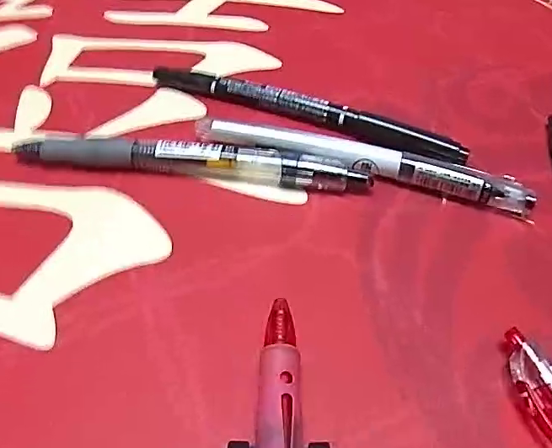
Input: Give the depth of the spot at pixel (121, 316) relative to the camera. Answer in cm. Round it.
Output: approx. 15 cm
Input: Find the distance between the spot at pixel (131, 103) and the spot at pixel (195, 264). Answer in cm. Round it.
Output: approx. 10 cm
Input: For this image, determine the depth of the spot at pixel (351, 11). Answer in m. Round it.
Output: approx. 0.30 m
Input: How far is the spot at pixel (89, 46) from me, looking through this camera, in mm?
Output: approx. 263 mm
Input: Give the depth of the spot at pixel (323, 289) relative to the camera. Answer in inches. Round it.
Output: approx. 6 in
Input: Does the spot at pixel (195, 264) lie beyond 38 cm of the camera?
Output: no
